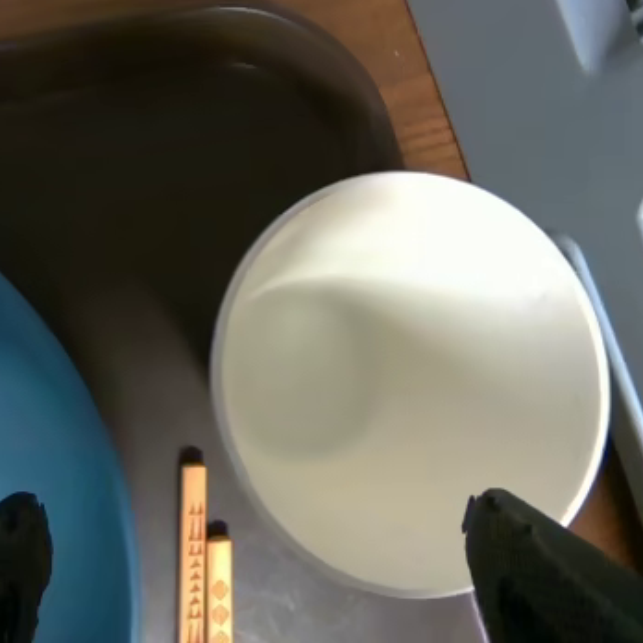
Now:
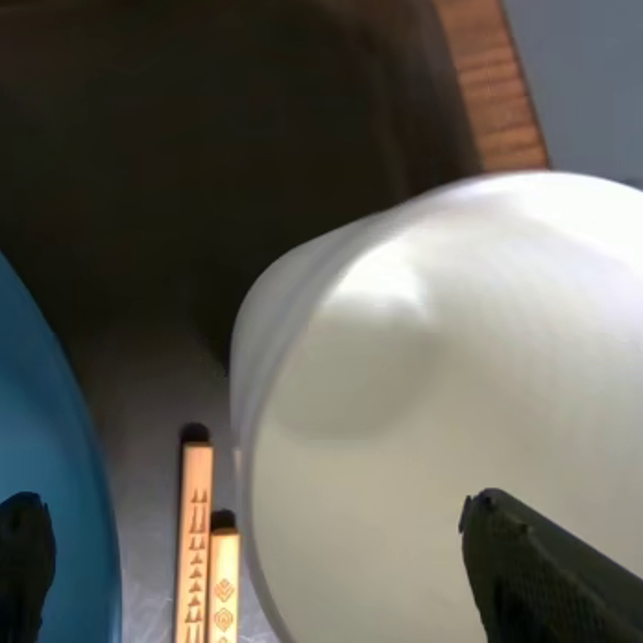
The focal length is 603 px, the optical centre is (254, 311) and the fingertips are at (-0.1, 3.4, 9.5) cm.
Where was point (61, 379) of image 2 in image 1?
[81, 398]
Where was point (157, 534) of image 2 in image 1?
[162, 545]
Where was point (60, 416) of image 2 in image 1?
[79, 429]
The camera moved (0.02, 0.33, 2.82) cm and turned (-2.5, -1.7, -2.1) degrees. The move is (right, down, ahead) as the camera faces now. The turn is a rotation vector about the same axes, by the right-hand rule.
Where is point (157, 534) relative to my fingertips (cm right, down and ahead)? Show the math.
In image 1: (162, 545)
Lens distortion: small
Corrected for the turn = (162, 545) rotated by (2.5, 1.7, 2.1) degrees = (174, 511)
Shift in y = 511 - 534 = -23 px
Pixels from centre = 511 - 311 = 200 px
Depth = (focal length · move down - pixels from centre · move ahead) / shift = (603 · 0.33 - 200 · 2.82) / (-23) = (198.99 - 564) / (-23) = -365.01 / (-23) = 15.9 cm
Right of the camera = (x - centre x) · depth / focal length = (157 - 254) · 15.9 / 603 = -2.6 cm
Down from the camera = (y - centre y) · depth / focal length = (534 - 311) · 15.9 / 603 = 5.9 cm
From the fingertips = (right, down, depth) - fingertips = (-2.6, 5.9, 15.9) - (-0.1, 3.4, 9.5) = (-2.5, 2.5, 6.4) cm
Would closing now pinch that exact spot? no
